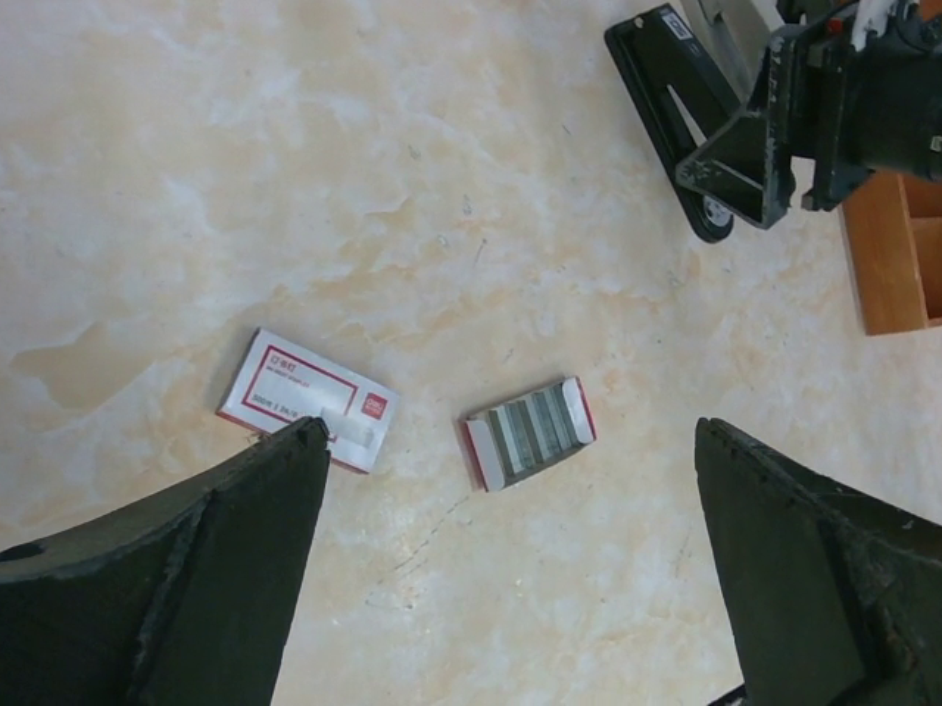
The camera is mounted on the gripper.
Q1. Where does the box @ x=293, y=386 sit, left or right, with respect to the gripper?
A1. The answer is left.

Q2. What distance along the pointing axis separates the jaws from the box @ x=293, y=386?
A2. About 78 mm, forward only.

